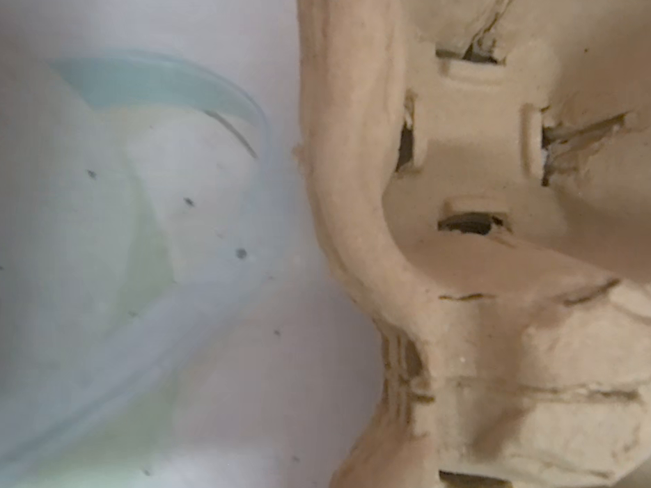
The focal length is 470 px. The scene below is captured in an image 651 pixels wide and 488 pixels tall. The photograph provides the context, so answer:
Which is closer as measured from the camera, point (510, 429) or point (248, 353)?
point (510, 429)

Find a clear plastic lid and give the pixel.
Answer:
(52,263)

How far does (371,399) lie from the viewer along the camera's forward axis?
0.450ft

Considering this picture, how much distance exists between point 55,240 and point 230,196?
0.045 metres

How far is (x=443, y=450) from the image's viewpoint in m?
0.080

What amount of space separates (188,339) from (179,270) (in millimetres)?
18

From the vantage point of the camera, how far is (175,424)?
5.00 inches

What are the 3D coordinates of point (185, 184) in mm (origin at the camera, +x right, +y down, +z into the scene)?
(-38, -15, 133)

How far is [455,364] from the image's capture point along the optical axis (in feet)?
0.263

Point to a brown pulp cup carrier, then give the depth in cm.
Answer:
[536, 182], 12.7 cm

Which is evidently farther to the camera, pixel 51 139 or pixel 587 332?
pixel 51 139

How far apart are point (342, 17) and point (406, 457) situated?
0.230 feet

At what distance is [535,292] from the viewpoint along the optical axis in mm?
82

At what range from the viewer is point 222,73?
0.138m

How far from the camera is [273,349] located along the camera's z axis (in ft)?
0.438

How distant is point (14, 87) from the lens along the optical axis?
12.7cm

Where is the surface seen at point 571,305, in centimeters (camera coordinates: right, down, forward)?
(4.4, 1.0, 8.0)

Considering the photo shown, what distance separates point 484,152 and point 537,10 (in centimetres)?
3.5
